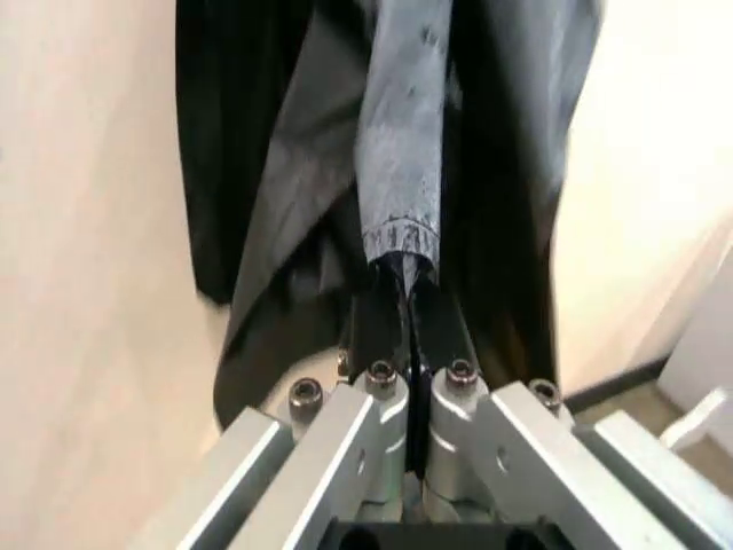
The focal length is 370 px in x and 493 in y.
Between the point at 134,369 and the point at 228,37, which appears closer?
the point at 228,37

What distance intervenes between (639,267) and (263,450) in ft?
2.79

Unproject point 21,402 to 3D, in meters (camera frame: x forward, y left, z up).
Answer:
(0.349, 0.327, -0.089)

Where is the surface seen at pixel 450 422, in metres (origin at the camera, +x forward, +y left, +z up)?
(0.087, -0.020, -0.025)

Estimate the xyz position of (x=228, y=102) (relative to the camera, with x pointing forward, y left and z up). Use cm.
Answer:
(26.6, 9.8, 9.5)

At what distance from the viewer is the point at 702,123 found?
1.954 ft

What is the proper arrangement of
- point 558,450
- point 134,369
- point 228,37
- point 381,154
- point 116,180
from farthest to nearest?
point 134,369 → point 116,180 → point 228,37 → point 381,154 → point 558,450

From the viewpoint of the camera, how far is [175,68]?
10.46 inches

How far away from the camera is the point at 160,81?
0.29 m

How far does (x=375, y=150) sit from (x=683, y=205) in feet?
2.65

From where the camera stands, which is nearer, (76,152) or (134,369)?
(76,152)

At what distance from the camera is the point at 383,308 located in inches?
4.50

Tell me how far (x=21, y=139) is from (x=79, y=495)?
0.31 m

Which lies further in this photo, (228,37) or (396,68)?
(228,37)

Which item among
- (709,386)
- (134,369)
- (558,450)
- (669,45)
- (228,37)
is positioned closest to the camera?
(558,450)

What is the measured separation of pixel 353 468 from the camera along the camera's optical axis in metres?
0.07

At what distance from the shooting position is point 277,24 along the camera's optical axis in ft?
0.84

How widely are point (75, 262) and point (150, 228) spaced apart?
0.07 meters

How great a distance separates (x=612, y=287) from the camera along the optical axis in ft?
2.32

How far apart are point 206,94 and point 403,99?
0.19m

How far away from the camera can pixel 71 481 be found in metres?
0.41

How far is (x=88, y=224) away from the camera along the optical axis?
1.017 ft

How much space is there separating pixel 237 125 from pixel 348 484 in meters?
0.25
